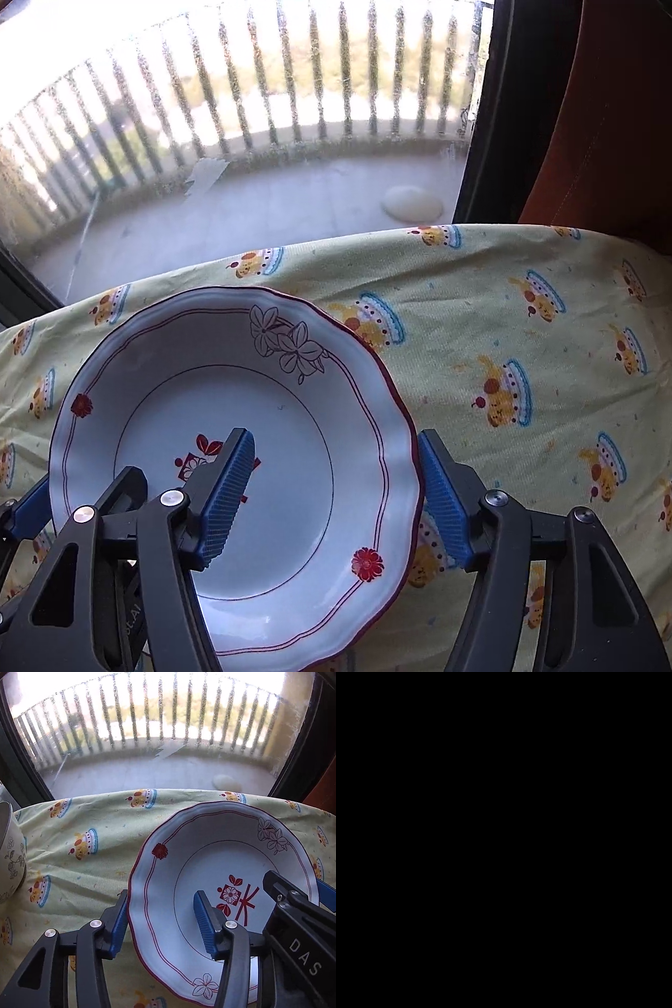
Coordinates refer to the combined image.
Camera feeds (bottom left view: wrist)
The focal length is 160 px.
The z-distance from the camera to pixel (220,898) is 0.123 metres.
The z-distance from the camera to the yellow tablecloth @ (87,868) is 0.138 metres.
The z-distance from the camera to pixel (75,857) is 0.143 metres.
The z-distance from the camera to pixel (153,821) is 0.165 metres.
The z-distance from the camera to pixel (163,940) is 0.089 metres.
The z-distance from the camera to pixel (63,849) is 0.146 metres.
